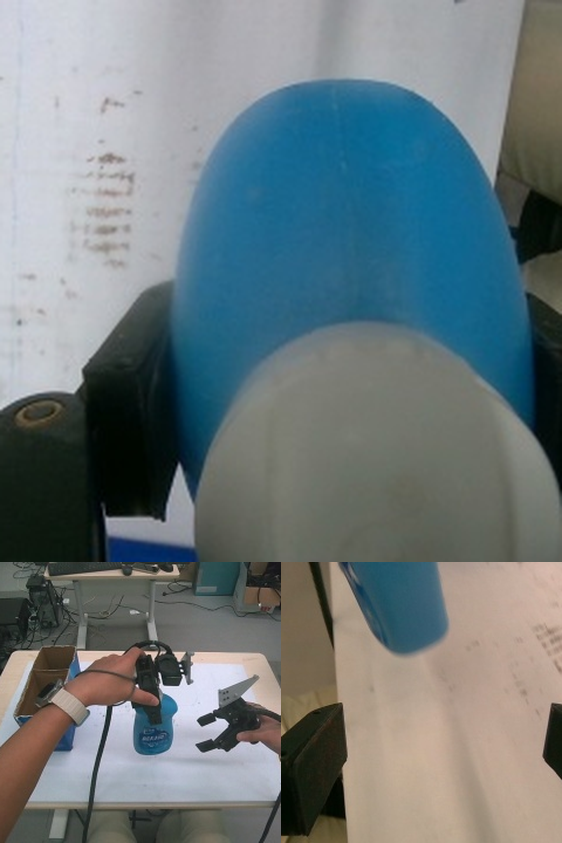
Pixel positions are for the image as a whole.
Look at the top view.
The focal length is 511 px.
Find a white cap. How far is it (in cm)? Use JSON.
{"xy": [378, 458], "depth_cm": 5.5}
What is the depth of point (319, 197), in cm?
7.8
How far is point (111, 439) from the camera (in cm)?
7.3
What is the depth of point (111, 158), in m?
0.314
